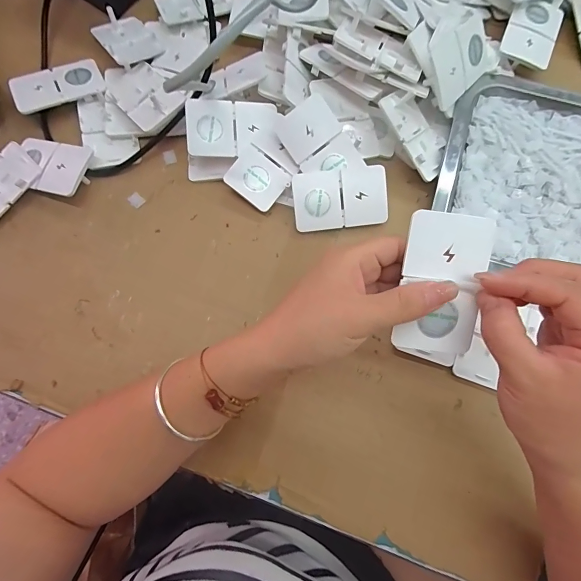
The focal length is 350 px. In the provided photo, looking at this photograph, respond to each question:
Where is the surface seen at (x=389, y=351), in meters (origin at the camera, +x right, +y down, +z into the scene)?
(0.087, 0.053, 0.310)

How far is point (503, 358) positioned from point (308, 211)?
19.8cm

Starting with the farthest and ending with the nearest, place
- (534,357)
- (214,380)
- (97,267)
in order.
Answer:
(97,267) > (214,380) > (534,357)

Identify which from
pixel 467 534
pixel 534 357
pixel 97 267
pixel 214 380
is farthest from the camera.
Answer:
pixel 97 267

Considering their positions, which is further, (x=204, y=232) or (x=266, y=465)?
(x=204, y=232)

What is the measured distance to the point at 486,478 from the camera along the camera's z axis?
0.283 m

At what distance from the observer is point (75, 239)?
1.102ft

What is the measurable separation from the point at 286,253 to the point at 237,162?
9.8 centimetres

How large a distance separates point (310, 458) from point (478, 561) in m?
0.147

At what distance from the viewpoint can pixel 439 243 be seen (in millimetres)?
214

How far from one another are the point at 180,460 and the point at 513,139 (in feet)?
1.355

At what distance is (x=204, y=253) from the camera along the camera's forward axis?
1.102 ft

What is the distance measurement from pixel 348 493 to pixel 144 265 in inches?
10.48

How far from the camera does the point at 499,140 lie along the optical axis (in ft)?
1.129

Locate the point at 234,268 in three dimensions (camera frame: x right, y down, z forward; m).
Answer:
(-0.053, -0.021, 0.332)

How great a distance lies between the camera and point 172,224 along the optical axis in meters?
0.341

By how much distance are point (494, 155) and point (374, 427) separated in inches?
11.15

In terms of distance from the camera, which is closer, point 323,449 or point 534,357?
point 534,357

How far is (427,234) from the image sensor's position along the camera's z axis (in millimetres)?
214

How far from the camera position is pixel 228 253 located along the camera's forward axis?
335mm

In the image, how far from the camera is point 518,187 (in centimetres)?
34.4

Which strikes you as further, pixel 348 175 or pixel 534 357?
pixel 348 175

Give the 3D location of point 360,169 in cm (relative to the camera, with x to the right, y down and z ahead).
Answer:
(6.4, -11.2, 32.6)
